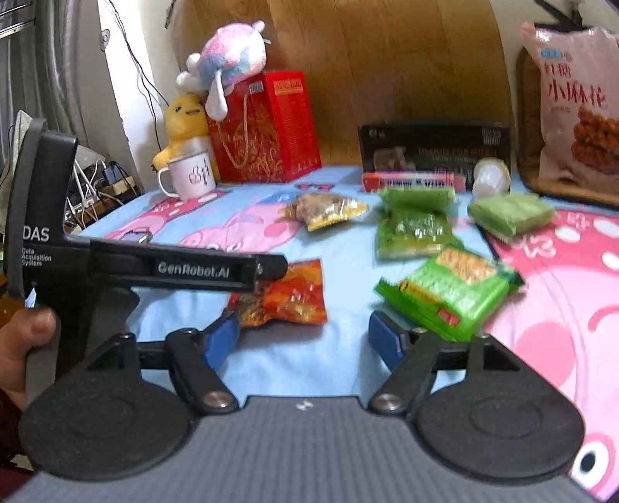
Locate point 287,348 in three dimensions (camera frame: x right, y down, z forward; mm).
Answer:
(-9, 57, 164)

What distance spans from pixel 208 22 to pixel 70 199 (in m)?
0.646

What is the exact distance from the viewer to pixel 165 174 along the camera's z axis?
0.518 meters

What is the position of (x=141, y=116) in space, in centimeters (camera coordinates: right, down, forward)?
(-48.2, -40.4, 70.1)

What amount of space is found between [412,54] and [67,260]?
497 mm

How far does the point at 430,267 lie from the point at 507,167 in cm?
22.1

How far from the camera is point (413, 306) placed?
0.150 metres

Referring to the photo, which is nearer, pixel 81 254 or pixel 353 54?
pixel 81 254

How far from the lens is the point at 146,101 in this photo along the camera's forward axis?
0.698m

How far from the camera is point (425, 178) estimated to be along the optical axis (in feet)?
1.026

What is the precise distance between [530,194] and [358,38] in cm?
36.7

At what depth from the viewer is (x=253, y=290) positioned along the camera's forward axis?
0.443ft

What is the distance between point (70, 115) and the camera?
2.651ft

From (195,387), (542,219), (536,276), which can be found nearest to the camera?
(195,387)

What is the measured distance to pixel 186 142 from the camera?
55.2 cm

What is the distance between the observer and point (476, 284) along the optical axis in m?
0.142

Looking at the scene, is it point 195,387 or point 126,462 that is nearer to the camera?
point 126,462

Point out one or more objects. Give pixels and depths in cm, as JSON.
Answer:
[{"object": "packet", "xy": [449, 290], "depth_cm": 14.5}]
